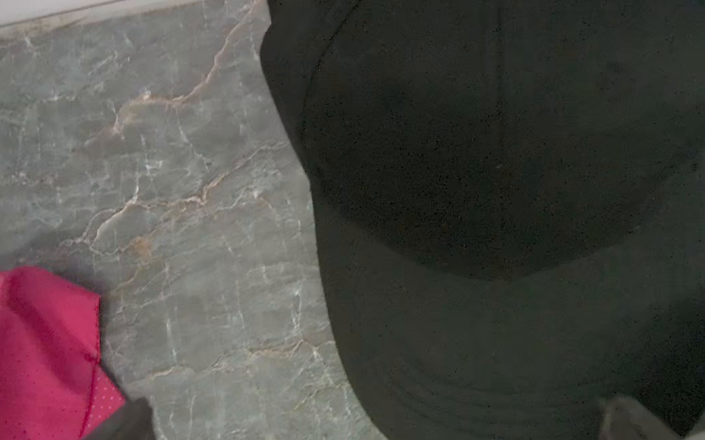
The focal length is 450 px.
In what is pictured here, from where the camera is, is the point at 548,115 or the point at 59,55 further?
the point at 59,55

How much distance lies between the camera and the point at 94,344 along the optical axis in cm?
27.7

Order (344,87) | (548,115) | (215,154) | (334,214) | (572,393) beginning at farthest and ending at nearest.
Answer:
1. (215,154)
2. (334,214)
3. (572,393)
4. (344,87)
5. (548,115)

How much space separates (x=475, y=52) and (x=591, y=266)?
0.367ft

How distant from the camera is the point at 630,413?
0.281 feet

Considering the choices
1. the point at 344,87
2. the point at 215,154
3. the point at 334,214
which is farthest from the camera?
the point at 215,154

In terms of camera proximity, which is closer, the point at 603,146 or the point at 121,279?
the point at 603,146

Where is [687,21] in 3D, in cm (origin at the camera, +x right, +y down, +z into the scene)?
(9.4, -5.2, 11.9)

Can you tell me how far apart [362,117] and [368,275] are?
91 mm

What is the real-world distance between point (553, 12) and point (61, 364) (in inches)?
11.34

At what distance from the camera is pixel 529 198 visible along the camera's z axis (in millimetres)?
146

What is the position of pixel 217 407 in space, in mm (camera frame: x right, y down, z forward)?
(-72, 93, 261)

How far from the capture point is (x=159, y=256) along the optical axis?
282 mm

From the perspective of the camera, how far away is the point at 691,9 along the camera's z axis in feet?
0.39

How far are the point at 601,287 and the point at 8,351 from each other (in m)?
0.29

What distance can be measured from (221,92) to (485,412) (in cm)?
22.4

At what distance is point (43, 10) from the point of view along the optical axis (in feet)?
1.14

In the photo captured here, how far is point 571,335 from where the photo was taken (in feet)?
0.64

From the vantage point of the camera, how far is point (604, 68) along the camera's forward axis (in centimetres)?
12.3

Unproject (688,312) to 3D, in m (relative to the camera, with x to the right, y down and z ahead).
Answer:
(0.139, 0.035, 0.188)

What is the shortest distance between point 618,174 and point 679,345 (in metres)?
0.09

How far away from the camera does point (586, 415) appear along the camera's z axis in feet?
0.62

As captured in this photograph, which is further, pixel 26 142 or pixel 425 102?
pixel 26 142
